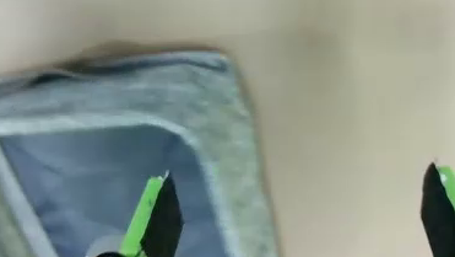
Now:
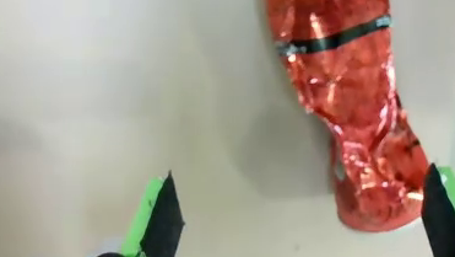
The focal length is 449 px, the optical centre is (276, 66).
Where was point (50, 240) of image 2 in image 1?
[328, 120]
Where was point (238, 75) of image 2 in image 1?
out of view
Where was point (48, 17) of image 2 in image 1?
out of view
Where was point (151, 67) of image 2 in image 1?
out of view
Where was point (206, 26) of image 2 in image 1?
out of view
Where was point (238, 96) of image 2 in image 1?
out of view
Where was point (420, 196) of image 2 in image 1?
out of view
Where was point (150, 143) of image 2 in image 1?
[412, 42]
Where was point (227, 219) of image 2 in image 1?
out of view
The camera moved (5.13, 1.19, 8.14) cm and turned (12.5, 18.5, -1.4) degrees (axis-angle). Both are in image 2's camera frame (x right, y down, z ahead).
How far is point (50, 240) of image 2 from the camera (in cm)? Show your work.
In image 1: (328, 120)
Lens distortion: too large to triangulate
Depth by eye: about 19.0 cm
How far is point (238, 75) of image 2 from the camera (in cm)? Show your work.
In image 1: out of view, so can't triangulate
Depth by eye: about 20.3 cm
